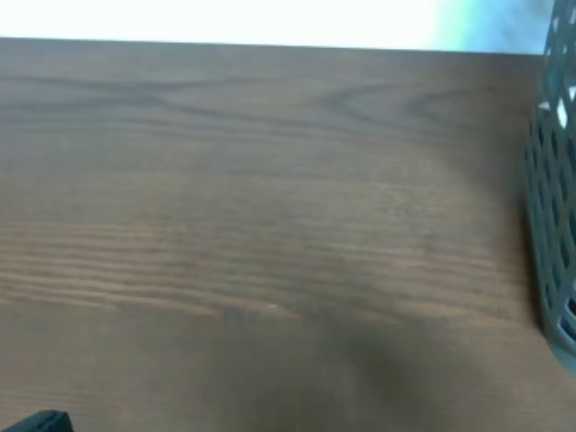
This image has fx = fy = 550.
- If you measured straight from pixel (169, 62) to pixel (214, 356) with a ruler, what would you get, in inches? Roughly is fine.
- 14 inches.
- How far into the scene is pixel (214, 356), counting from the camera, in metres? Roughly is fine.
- 0.39 metres.
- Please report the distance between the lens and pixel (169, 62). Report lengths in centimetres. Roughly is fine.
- 63 centimetres.
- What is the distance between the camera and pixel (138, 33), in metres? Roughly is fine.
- 0.66 metres.
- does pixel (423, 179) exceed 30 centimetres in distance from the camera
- Yes.
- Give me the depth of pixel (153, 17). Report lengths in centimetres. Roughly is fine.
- 64 centimetres.
